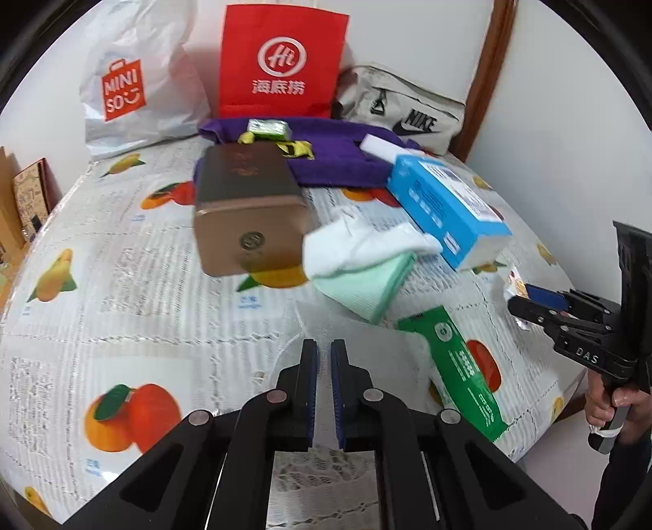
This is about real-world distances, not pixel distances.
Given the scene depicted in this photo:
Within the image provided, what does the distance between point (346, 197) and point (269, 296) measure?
0.553ft

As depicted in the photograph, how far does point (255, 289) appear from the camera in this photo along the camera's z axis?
0.183 m

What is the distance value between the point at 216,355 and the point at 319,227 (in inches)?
6.16

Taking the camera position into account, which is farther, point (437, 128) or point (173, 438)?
point (437, 128)

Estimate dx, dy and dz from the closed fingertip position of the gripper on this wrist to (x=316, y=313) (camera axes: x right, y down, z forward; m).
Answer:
(-0.004, -0.013, 0.044)

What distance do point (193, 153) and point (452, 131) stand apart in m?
0.588

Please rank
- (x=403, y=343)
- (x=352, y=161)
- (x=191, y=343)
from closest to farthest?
(x=191, y=343)
(x=403, y=343)
(x=352, y=161)

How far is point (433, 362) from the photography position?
0.168 meters

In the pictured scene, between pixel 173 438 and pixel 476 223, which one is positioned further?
pixel 476 223

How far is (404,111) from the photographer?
0.429 m

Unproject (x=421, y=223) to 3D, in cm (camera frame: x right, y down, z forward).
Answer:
(11.8, -7.0, 27.4)

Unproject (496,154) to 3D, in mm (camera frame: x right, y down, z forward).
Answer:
(539, -397, 554)

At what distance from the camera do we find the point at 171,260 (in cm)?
18.5

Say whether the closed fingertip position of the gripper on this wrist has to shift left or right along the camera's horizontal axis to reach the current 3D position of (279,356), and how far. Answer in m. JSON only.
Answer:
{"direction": "left", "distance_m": 0.026}

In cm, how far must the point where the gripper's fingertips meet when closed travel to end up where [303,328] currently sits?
3.7

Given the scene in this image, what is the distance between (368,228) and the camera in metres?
0.186

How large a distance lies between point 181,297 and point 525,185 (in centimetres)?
81.1

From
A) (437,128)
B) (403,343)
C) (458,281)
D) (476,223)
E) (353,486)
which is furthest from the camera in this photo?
(437,128)

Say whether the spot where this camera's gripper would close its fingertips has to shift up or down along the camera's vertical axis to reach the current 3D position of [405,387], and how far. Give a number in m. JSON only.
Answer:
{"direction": "down", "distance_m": 0.034}

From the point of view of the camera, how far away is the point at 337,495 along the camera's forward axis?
0.103m

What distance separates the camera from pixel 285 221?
0.167 m

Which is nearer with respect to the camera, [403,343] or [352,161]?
[403,343]

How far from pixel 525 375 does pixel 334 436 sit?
199mm

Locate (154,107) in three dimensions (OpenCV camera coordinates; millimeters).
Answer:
(-269, -282, 259)

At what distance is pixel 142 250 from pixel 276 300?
0.449ft

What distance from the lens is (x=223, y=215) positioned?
147 mm

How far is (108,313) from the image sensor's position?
0.458 feet
